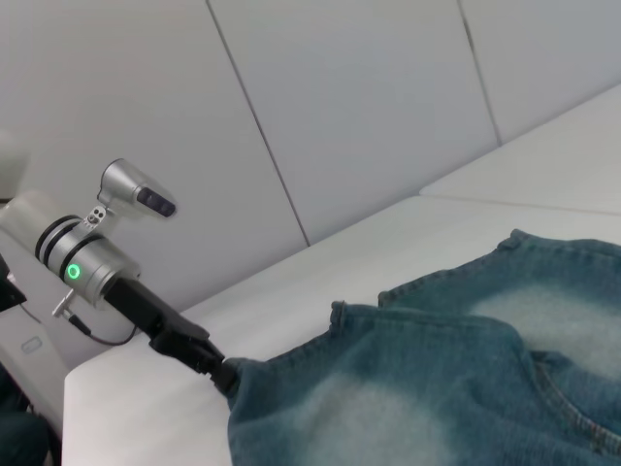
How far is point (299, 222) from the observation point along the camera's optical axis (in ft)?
3.063

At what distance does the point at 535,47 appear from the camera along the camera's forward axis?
3.410 feet

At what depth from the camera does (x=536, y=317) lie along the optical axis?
1.569ft

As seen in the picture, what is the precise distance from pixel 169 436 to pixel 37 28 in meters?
0.545

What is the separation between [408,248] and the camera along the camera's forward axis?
0.746m

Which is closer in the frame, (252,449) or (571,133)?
(252,449)

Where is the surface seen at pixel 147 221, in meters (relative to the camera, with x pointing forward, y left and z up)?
(0.847, 0.244, 0.018)

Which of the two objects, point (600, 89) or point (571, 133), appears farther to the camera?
point (600, 89)

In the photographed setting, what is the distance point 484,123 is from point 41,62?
69.9cm

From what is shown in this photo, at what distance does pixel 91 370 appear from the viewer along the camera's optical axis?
784mm

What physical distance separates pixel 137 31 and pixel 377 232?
0.432 meters

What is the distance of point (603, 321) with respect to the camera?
0.438m

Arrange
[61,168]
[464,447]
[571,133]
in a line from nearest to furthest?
[464,447] → [61,168] → [571,133]

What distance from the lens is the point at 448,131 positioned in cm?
100.6

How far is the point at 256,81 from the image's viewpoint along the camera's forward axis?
872 millimetres

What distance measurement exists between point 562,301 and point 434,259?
0.204m

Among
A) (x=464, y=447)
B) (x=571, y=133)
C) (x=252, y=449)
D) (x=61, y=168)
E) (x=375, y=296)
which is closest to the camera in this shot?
(x=464, y=447)

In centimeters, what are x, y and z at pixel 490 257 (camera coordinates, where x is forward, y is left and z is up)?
(61.1, -18.0, -2.4)

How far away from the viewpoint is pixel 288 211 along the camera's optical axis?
92.3cm

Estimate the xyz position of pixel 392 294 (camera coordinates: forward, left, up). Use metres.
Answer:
(0.620, -0.080, -0.064)

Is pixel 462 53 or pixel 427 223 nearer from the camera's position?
pixel 427 223

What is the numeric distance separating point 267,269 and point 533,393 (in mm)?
567

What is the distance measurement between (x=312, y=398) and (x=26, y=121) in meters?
0.542
